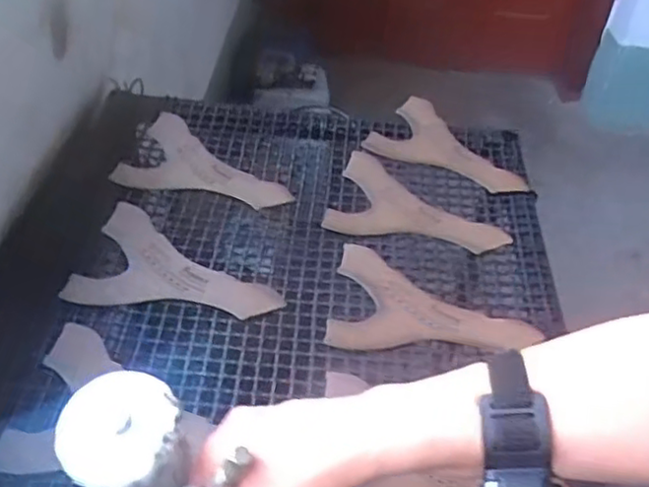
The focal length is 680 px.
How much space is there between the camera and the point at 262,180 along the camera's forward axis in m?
0.878

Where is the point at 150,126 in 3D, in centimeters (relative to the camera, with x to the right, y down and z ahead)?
(-23.6, -15.8, 93.1)

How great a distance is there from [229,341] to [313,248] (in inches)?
6.64

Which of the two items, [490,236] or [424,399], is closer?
[424,399]

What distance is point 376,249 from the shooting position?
80.8cm

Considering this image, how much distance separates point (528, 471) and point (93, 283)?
518 mm

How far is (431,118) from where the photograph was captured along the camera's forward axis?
0.994 metres

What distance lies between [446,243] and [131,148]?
425 mm

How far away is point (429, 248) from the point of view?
819 mm

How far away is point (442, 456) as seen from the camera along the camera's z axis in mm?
364

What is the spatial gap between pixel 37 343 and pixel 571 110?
2.397 metres

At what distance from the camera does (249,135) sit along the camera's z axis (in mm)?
939

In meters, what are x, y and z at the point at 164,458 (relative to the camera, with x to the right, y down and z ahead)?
(-0.087, 0.118, 0.376)

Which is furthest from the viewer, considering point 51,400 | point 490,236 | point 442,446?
point 490,236

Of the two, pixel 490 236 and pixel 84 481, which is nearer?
pixel 84 481

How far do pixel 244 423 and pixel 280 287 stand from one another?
0.352 m

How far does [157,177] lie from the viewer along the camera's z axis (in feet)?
2.857

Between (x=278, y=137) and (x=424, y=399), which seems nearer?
(x=424, y=399)

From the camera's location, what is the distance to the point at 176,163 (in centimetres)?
89.2

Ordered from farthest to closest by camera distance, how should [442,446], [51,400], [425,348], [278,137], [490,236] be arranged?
1. [278,137]
2. [490,236]
3. [425,348]
4. [51,400]
5. [442,446]

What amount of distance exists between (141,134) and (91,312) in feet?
1.005

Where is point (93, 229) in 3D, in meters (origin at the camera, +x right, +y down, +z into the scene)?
(-0.262, -0.016, 0.779)

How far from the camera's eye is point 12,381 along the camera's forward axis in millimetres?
641
